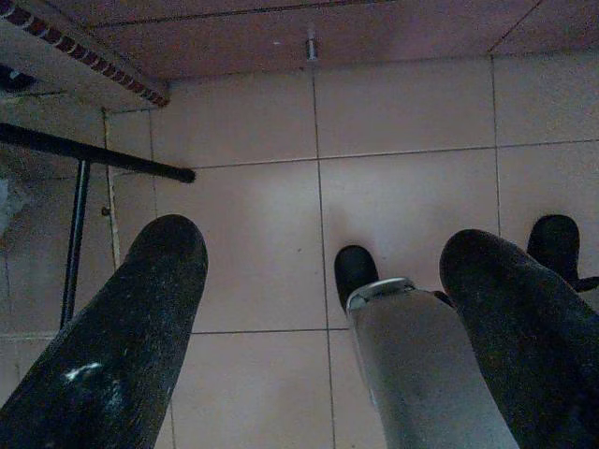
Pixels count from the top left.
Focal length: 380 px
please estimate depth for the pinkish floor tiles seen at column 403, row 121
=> about 62 centimetres
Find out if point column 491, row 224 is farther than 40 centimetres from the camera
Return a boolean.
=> true
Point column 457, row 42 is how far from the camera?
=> about 55 centimetres
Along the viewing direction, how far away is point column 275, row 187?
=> about 64 centimetres
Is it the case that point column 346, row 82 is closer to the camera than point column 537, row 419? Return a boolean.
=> false
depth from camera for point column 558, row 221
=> about 60 centimetres
